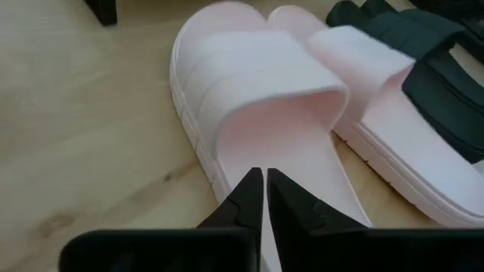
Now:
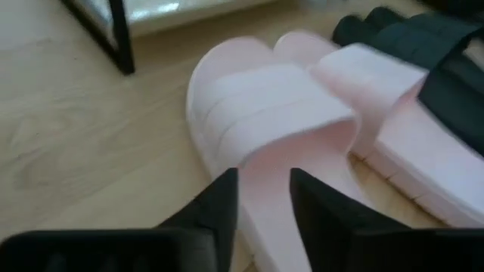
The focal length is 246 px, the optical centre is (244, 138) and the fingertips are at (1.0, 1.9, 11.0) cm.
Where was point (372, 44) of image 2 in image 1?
[365, 30]
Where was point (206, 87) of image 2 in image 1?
[193, 43]
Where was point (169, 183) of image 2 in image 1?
[146, 142]
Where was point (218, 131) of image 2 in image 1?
[203, 87]
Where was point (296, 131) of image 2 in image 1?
[282, 93]
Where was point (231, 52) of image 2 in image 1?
[223, 14]
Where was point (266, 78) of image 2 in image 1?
[257, 42]
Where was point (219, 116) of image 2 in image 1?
[204, 71]
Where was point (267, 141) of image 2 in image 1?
[252, 99]
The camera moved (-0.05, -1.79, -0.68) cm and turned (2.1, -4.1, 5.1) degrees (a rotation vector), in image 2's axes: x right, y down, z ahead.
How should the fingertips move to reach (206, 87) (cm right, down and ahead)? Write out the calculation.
Same point in image 1: (193, 43)
Lens distortion: small
Without the rotation = (193, 43) rotated by (-2.1, 4.1, -5.1) degrees = (204, 58)
Disparity in y = 58 − 87 = -29 px
Pixels from centre = 58 − 138 = -80 px
Depth = (focal length × move down − pixels from centre × move ahead) / disparity = (246 × (-1.79) − (-80) × (-0.68)) / (-29) = (-440.34 − 54.4) / (-29) = -494.74 / (-29) = 17.1 cm
Right of the camera = (x − centre x) × depth / focal length = (206 − 244) × 17.1 / 246 = -2.6 cm
Down from the camera = (y − centre y) × depth / focal length = (87 − 138) × 17.1 / 246 = -3.5 cm
Offset = (right, down, depth) − fingertips = (-2.6, -3.5, 17.1) − (1.0, 1.9, 11.0) = (-3.6, -5.4, 6.1) cm
Would closing now pinch that exact spot? no
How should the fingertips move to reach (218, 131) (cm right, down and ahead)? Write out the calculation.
Same point in image 1: (203, 87)
Lens distortion: small
Without the rotation = (203, 87) rotated by (-2.1, 4.1, -5.1) degrees = (217, 100)
Disparity in y = 100 − 131 = -31 px
Pixels from centre = 100 − 138 = -38 px
Depth = (focal length × move down − pixels from centre × move ahead) / disparity = (246 × (-1.79) − (-38) × (-0.68)) / (-31) = (-440.34 − 25.84) / (-31) = -466.18 / (-31) = 15.0 cm
Right of the camera = (x − centre x) × depth / focal length = (218 − 244) × 15.0 / 246 = -1.6 cm
Down from the camera = (y − centre y) × depth / focal length = (131 − 138) × 15.0 / 246 = -0.4 cm
Offset = (right, down, depth) − fingertips = (-1.6, -0.4, 15.0) − (1.0, 1.9, 11.0) = (-2.6, -2.3, 4.0) cm
Would closing now pinch that exact spot? no
